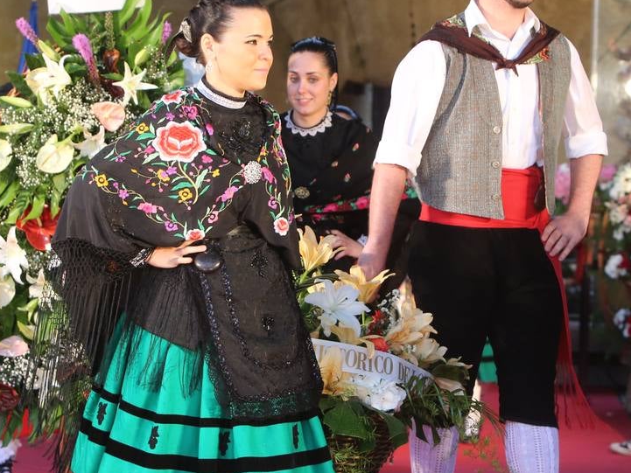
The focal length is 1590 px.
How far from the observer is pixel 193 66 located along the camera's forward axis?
6.44 meters

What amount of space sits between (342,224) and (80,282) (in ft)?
6.67

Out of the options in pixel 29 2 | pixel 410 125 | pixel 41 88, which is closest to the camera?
pixel 410 125

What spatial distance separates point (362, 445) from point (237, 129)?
93 centimetres

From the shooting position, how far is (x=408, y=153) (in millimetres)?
4382

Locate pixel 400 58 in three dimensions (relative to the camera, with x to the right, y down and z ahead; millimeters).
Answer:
(794, -1669, 14834)

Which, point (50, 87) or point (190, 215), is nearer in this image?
point (190, 215)

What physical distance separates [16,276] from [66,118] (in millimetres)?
543

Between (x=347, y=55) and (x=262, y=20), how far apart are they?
36.9 feet

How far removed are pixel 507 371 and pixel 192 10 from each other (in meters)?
1.32

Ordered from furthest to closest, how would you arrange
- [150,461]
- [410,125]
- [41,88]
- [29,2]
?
[29,2], [41,88], [410,125], [150,461]

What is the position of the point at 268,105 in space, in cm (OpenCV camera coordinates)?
(-12, -32, 392)

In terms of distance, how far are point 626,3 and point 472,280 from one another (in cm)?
863

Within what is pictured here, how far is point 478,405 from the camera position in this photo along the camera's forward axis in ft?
14.2

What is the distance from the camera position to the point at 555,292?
14.5 ft

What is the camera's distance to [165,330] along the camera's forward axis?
147 inches

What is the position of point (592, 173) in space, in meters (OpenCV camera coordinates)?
(0.80, -0.18, 4.59)

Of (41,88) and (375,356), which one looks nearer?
(375,356)

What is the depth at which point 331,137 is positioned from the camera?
5.79m

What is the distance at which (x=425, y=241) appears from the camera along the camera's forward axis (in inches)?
177

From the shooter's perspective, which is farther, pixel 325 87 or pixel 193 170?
pixel 325 87

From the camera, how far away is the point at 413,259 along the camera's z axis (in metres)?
4.53

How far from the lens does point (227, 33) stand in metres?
3.79
